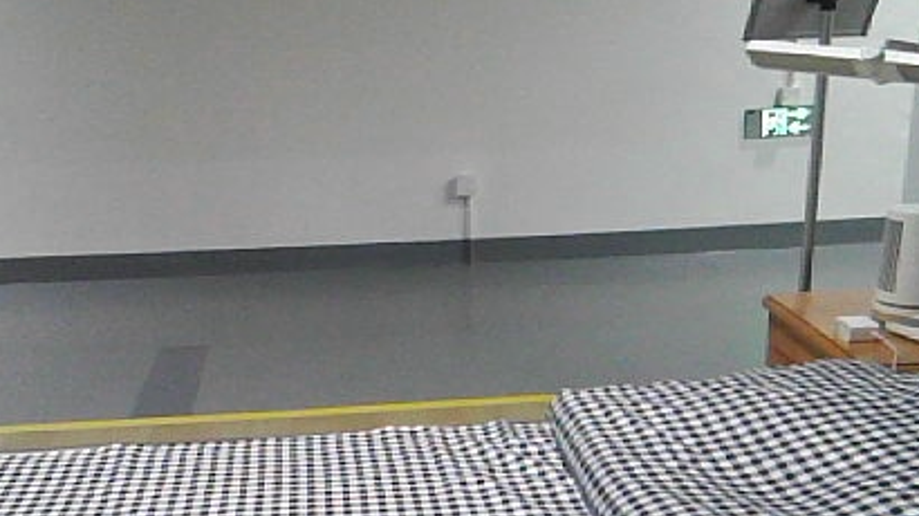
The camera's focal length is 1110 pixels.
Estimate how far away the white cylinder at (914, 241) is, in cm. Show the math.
Physical size ≈ 18.2 cm
Endpoints: (911, 307), (917, 204)
Apparent size = √((917 - 911)² + (307 - 204)²) = 103 px
Depth = focal length × physical size / apparent size = 1110 × 18.2 / 103 = 196.1 cm
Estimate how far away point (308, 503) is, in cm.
131.1
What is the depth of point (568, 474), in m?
1.360
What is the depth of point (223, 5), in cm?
430.3
